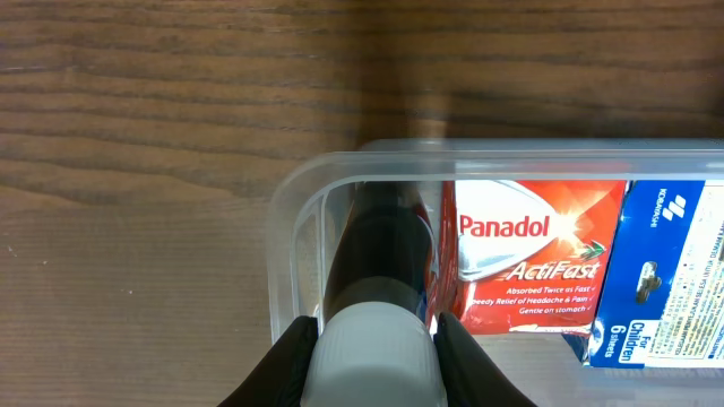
which is deeper the spot at pixel (222, 319) or the spot at pixel (497, 141)
[1] the spot at pixel (222, 319) [2] the spot at pixel (497, 141)
[1] the spot at pixel (222, 319)
which is deeper the spot at pixel (674, 206) or the spot at pixel (282, 188)
[1] the spot at pixel (674, 206) [2] the spot at pixel (282, 188)
[2] the spot at pixel (282, 188)
Depth reading at the spot at pixel (560, 300)?
[1] 6.3 inches [2] 11.7 inches [3] 1.8 inches [4] 3.4 inches
[1] 6.3 inches
distance camera the spot at pixel (388, 80)
[1] 4.1 inches [2] 6.9 inches
[2] 6.9 inches
Checking: how far is the spot at pixel (42, 59) from my camera right now?
[1] 7.0 inches [2] 5.0 inches
[1] 7.0 inches
Report the point-to-point distance between the spot at pixel (222, 319) and the spot at pixel (674, 206).
[1] 9.3 inches [2] 15.7 inches
[1] 9.3 inches
